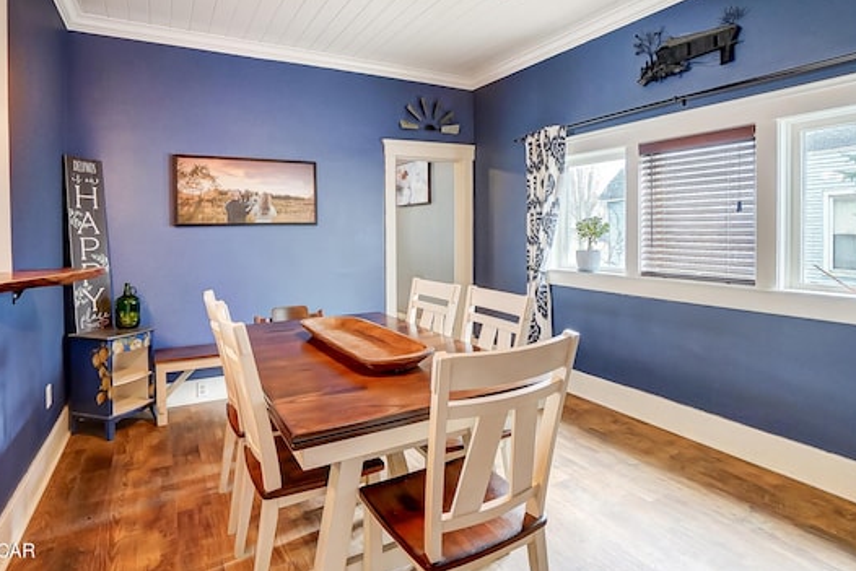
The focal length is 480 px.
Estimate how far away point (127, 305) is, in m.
3.252
